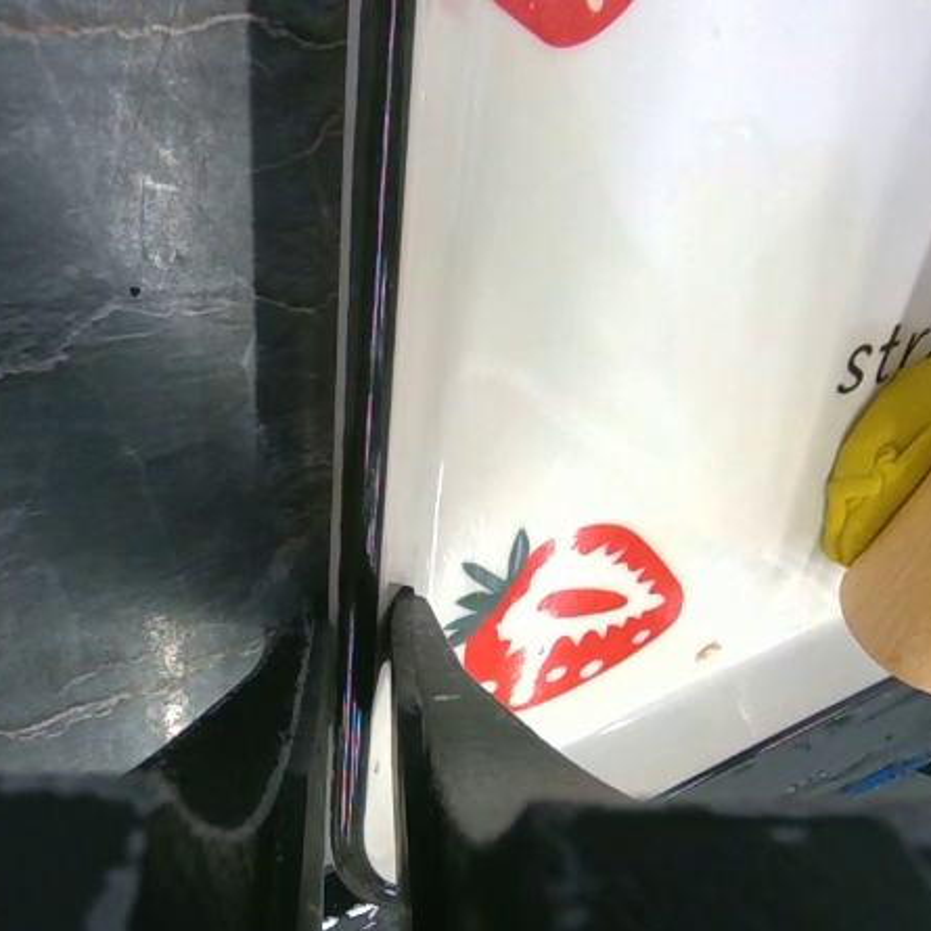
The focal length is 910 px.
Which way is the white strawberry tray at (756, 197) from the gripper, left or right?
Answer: Right
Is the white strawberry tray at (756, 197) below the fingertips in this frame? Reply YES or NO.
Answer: NO
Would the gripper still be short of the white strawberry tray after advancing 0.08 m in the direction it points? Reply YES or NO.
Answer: NO
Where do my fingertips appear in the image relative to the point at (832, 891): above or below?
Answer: Above
